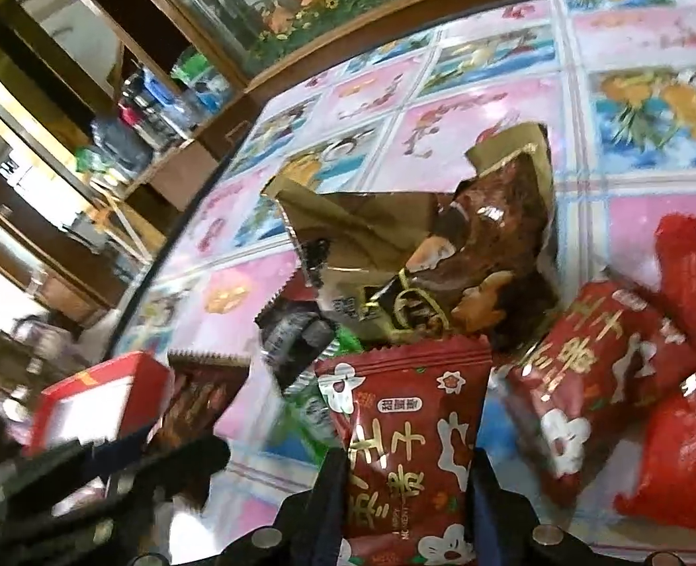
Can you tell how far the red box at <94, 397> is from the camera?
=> 32.9cm.
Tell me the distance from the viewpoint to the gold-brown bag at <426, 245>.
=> 11.0cm.
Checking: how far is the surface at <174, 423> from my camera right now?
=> 16.2cm.
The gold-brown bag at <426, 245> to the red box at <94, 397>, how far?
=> 36.5cm.
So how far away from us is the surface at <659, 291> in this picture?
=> 10.9cm.
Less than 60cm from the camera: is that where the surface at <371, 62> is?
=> Yes.
